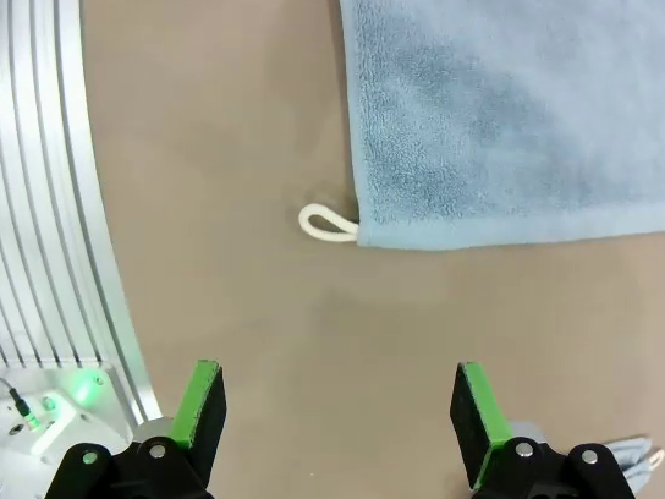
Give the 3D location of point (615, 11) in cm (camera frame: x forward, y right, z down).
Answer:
(19.3, 16.4, -13.9)

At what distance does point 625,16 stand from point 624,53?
0.024 metres

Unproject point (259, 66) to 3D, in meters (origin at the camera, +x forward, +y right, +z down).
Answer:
(0.206, -0.036, -0.091)

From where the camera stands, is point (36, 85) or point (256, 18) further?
point (36, 85)

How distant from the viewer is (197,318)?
0.246 metres

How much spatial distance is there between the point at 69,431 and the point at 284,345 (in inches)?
12.48

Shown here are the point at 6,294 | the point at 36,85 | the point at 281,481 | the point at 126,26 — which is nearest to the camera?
the point at 126,26

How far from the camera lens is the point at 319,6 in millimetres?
197

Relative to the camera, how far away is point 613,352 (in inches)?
10.26

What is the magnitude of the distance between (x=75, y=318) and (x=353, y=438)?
1.019 feet

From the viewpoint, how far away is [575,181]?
0.224 meters

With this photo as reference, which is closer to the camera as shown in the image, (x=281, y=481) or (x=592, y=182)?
(x=592, y=182)

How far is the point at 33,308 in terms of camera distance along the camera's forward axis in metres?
0.398

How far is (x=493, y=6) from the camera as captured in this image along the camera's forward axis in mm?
196

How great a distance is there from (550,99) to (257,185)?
0.164 meters

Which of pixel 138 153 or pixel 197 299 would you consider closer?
pixel 138 153

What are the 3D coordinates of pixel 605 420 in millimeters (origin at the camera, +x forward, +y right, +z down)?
(280, 211, 133)

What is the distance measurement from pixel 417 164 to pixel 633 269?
16.4 cm

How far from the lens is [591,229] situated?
232 millimetres

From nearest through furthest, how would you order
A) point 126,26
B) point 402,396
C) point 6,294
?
1. point 126,26
2. point 402,396
3. point 6,294

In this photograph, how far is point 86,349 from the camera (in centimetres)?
41.1

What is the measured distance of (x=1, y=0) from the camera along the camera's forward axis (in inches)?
11.74

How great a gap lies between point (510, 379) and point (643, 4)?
25.6cm
